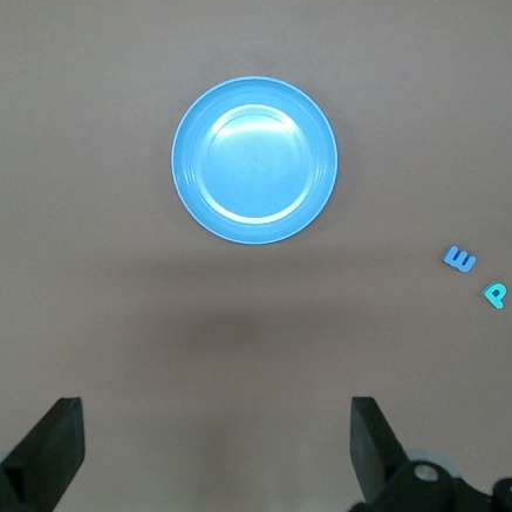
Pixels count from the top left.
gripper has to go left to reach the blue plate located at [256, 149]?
no
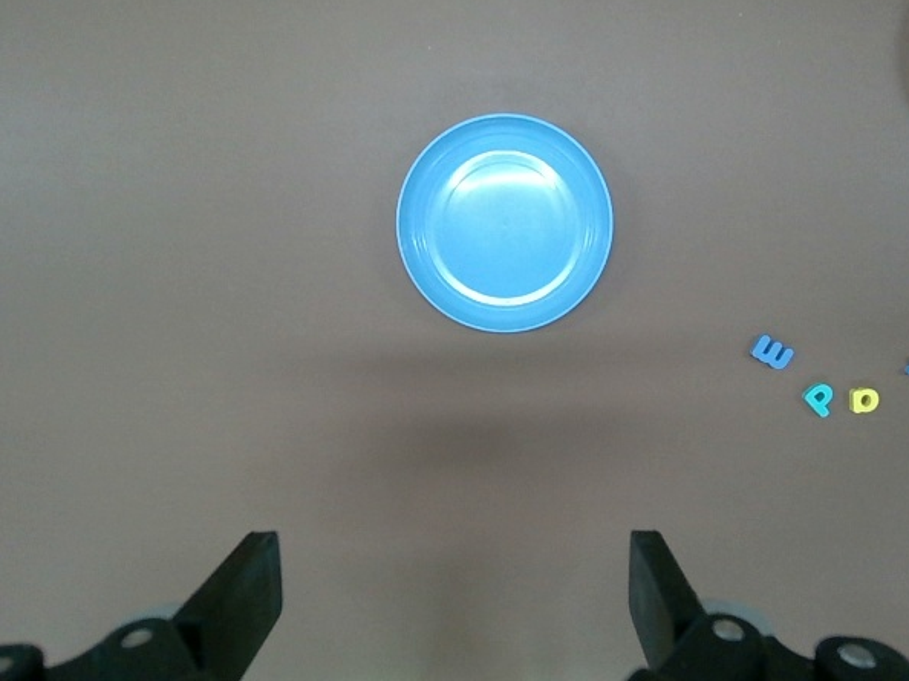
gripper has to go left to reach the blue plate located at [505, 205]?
no
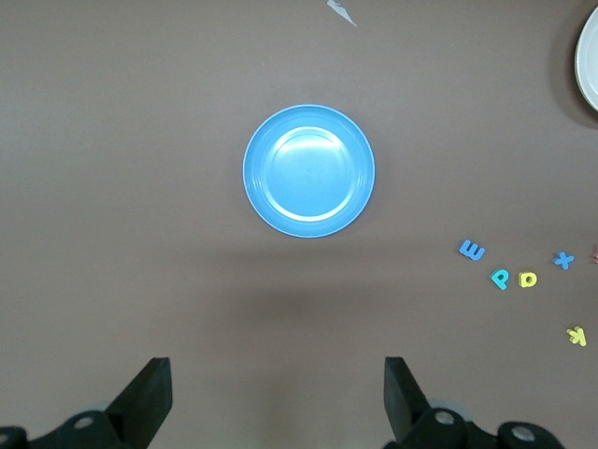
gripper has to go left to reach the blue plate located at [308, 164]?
no
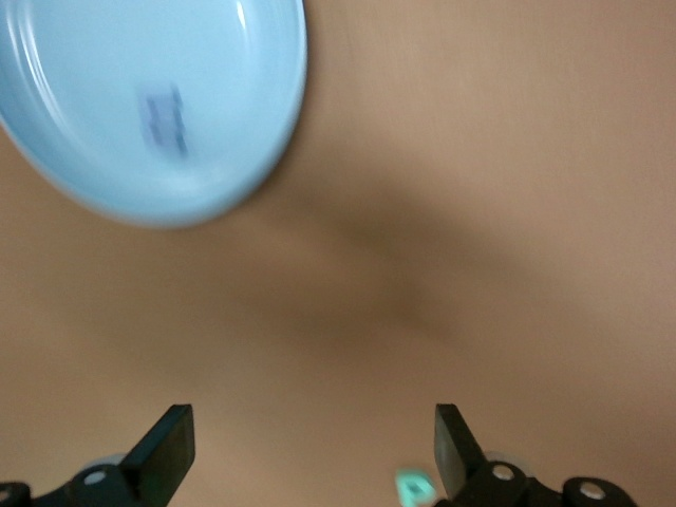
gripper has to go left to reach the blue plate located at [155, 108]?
yes
